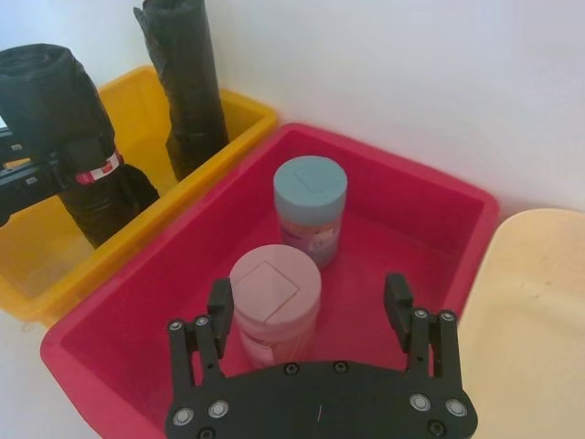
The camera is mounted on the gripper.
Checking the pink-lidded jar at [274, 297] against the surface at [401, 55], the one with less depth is the pink-lidded jar at [274, 297].
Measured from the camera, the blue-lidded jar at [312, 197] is 229 mm away.
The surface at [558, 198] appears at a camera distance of 235 mm.
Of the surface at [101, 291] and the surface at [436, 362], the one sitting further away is the surface at [101, 291].
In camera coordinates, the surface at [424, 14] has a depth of 213 mm.
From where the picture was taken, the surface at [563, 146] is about 215 mm away.
